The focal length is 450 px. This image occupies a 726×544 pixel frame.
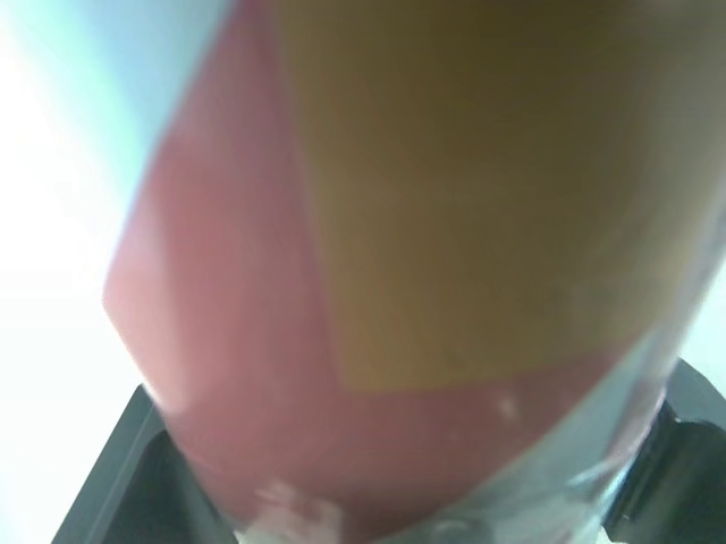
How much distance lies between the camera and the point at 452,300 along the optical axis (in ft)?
0.166

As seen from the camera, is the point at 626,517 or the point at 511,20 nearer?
the point at 511,20

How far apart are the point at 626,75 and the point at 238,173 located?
0.138ft

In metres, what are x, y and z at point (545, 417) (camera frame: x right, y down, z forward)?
(0.023, 0.019, 0.057)

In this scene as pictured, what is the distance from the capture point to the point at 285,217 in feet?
0.163

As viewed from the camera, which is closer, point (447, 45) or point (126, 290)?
point (447, 45)

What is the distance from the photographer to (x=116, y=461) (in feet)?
0.202

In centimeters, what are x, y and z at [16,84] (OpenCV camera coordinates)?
(-6.5, -3.5, 8.1)

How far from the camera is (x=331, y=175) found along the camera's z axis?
0.155 feet

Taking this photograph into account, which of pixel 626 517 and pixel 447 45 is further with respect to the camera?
pixel 626 517

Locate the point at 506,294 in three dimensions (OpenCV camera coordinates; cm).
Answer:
(1.6, 0.3, 5.1)

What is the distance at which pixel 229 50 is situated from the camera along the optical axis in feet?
0.151

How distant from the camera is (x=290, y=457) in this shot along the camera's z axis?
0.201 feet

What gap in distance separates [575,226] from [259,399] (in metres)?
0.044

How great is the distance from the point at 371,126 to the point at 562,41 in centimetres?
2.0

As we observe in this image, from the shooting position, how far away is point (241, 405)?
0.199ft

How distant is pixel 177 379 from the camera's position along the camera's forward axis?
2.51 inches

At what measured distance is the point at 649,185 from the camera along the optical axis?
0.053 metres

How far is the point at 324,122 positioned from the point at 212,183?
15 mm
